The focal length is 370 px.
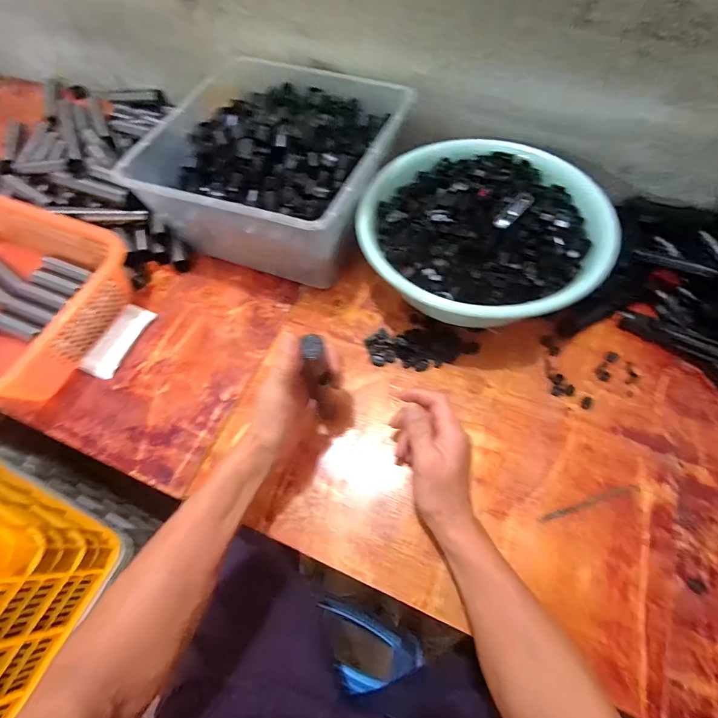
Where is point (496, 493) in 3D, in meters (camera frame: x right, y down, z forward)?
(0.151, 0.147, 0.408)

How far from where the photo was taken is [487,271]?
17.79 inches

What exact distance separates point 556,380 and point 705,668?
0.289 metres

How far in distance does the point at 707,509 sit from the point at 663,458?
60 mm

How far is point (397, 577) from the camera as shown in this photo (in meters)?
0.378

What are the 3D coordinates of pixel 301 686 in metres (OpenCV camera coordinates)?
(-0.069, 0.391, 0.444)

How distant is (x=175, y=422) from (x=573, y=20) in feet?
2.165

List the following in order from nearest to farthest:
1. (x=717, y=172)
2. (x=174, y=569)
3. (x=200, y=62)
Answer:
(x=174, y=569), (x=717, y=172), (x=200, y=62)

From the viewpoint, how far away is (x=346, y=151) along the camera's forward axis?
1.605ft

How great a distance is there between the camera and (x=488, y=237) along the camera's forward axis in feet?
1.506

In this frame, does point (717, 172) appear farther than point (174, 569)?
Yes

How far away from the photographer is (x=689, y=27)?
38.7 cm

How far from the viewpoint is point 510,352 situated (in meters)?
0.483

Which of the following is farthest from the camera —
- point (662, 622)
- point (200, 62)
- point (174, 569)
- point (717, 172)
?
point (200, 62)

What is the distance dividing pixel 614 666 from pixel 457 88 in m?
0.698

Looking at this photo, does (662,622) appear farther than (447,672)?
No

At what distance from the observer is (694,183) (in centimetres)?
48.9

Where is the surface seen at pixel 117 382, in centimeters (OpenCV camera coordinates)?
(-32.1, 3.2, 49.2)

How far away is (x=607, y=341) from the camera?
480 mm

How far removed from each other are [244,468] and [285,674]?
0.988 ft

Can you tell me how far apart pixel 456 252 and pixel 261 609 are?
1.777ft

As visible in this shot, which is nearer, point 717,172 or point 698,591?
point 698,591

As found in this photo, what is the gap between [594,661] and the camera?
34.2cm
